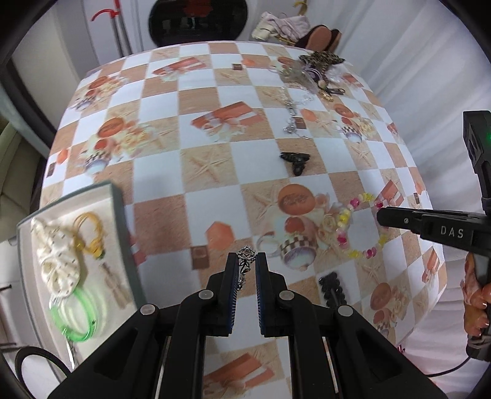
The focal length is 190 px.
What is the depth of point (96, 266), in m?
0.161
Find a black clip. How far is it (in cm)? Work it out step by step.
Location: (295, 161)
Endpoints: (293, 174), (295, 152)
Span in pixels = sqrt((295 - 293)**2 + (174 - 152)**2) = 22 px
Physical span ~ 2.8 cm
Distance = focal length * physical span / span in pixels = 190 * 2.8 / 22 = 24.2 cm
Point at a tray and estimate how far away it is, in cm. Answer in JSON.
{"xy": [118, 215], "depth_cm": 17.1}
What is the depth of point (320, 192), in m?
0.243
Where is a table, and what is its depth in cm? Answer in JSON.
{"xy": [212, 181], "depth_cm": 22.1}
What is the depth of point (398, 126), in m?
0.478
